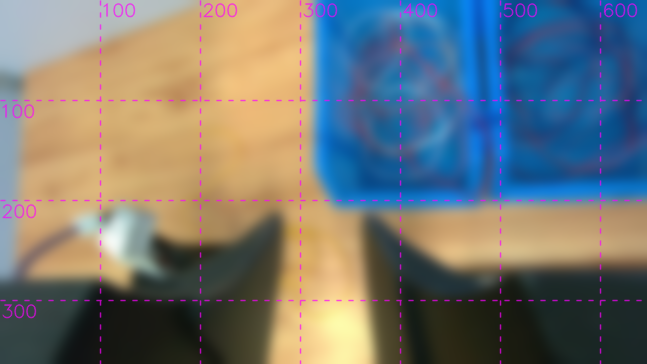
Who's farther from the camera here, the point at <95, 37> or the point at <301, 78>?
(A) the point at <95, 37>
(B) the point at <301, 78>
(A)

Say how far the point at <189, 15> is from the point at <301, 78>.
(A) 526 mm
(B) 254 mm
(B)

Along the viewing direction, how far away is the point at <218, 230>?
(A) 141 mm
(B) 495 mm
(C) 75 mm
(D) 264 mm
(B)

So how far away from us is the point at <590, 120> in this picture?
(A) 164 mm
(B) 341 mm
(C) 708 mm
(B)

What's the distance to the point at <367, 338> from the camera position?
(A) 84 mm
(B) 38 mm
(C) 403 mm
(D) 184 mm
(C)

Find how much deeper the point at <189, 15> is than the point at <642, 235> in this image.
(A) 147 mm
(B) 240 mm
(B)

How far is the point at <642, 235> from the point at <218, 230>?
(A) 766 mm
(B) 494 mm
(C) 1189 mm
(B)

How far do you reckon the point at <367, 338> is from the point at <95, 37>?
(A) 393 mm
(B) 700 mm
(B)

